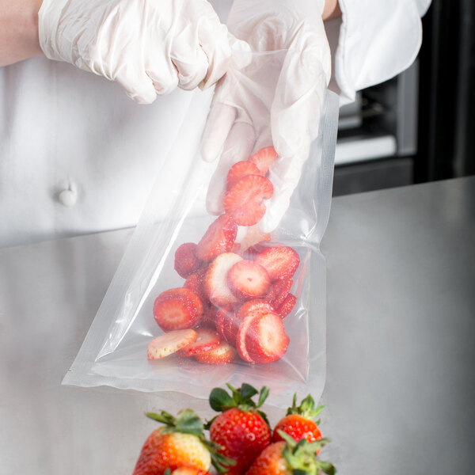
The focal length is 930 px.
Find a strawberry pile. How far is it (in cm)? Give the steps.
Pixel: (231, 281)
Endpoints: (207, 363), (271, 146)
Size in pixels = √((271 - 207)² + (363 - 146)²) = 226 px
Actual size ≈ 16.3 cm
Distance = focal length · actual size / size in pixels = 930 · 16.3 / 226 = 67.1 cm
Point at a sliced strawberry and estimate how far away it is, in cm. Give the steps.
Pixel: (248, 199)
Endpoints: (234, 220), (263, 176)
Size in pixels = √((263 - 234)² + (220 - 176)²) = 53 px
Actual size ≈ 3.8 cm
Distance = focal length · actual size / size in pixels = 930 · 3.8 / 53 = 66.7 cm
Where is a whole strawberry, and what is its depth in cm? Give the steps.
Pixel: (239, 425)
Endpoints: (237, 389), (244, 473)
Size in pixels = √((244 - 237)² + (473 - 389)²) = 84 px
Actual size ≈ 4.6 cm
Distance = focal length · actual size / size in pixels = 930 · 4.6 / 84 = 50.9 cm
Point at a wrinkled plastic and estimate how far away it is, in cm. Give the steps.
Pixel: (188, 225)
Endpoints: (150, 389), (283, 51)
Size in pixels = √((283 - 150)² + (389 - 51)²) = 363 px
Actual size ≈ 27.3 cm
Distance = focal length · actual size / size in pixels = 930 · 27.3 / 363 = 69.9 cm
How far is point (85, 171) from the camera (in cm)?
85.6
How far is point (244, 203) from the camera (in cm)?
67.7
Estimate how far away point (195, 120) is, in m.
0.721
